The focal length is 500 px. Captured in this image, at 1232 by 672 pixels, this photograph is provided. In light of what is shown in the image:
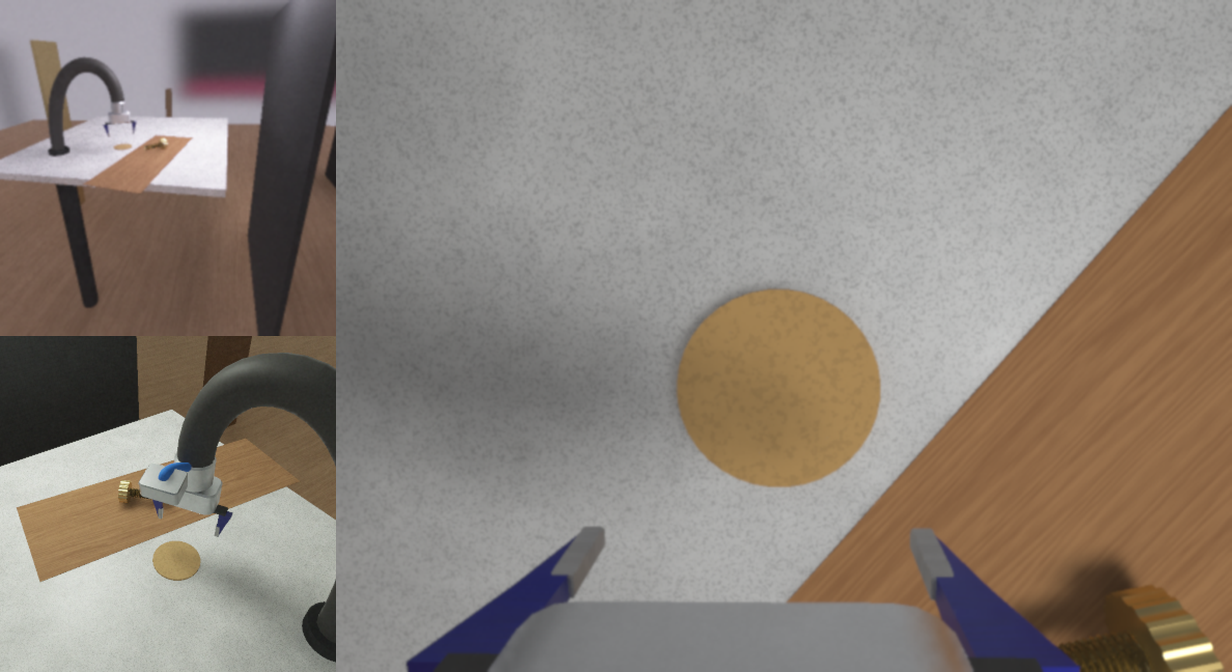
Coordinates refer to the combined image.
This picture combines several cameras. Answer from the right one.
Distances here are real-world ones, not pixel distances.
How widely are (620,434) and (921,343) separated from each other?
13.9cm

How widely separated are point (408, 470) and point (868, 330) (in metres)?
0.217

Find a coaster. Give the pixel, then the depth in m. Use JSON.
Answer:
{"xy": [778, 388], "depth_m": 0.216}

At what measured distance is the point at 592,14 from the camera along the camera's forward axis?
0.197 m

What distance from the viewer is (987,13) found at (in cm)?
19.6

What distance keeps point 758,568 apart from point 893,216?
0.171 m

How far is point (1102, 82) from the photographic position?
0.199 meters

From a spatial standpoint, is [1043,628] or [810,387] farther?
[1043,628]

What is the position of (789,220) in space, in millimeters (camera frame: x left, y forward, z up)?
(-2, 209, 48)

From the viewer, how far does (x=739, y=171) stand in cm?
20.6

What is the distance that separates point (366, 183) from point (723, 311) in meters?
0.157

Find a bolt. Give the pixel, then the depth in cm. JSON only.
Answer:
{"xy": [1143, 637], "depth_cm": 20.4}

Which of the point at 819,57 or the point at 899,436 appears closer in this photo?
the point at 819,57

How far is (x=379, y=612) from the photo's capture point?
0.240 metres

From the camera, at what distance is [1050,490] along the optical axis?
22.6cm

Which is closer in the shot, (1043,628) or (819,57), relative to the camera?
(819,57)

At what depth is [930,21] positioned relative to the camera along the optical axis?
19.6 cm

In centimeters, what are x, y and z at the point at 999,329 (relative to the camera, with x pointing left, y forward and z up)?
(-9.3, 21.5, 0.3)

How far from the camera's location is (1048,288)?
0.212m
